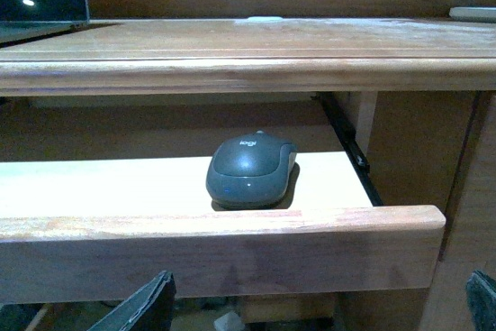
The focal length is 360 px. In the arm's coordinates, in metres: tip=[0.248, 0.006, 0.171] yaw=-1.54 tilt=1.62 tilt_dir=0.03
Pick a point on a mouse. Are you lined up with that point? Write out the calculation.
Mouse: at (250, 169)
Where the gripper would land if lowered vertically: below the picture
Offset right in the picture ≈ -0.033 m
Offset up in the picture ≈ 0.138 m
Picture right, in the arm's axes = (cos(yaw), sin(yaw)) = (cos(-1.54), sin(-1.54)) = (0.031, -1.000)
Picture up, in the arm's axes = (-sin(yaw), cos(yaw)) = (1.000, 0.031)
Move = offset right × picture right + offset up × picture up = -0.033 × (0.031, -1.000) + 0.138 × (1.000, 0.031) = (0.137, 0.037) m
New position = tip + move = (0.248, 0.006) + (0.137, 0.037) = (0.385, 0.043) m
Distance to move = √(0.137² + 0.037²) = 0.142 m
Lined up (within 0.02 m)? 0.142 ≥ 0.02, so no
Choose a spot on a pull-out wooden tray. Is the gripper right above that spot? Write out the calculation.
Pull-out wooden tray: at (217, 228)
Where the gripper would land if lowered vertically: below the picture
Offset right in the picture ≈ -0.047 m
Offset up in the picture ≈ 0.089 m
Picture right, in the arm's axes = (cos(yaw), sin(yaw)) = (cos(-1.54), sin(-1.54)) = (0.031, -1.000)
Picture up, in the arm's axes = (-sin(yaw), cos(yaw)) = (1.000, 0.031)
Move = offset right × picture right + offset up × picture up = -0.047 × (0.031, -1.000) + 0.089 × (1.000, 0.031) = (0.088, 0.050) m
New position = tip + move = (0.248, 0.006) + (0.088, 0.050) = (0.336, 0.056) m
Distance to move = √(0.088² + 0.050²) = 0.101 m
Lined up (within 0.02 m)? 0.101 ≥ 0.02, so no
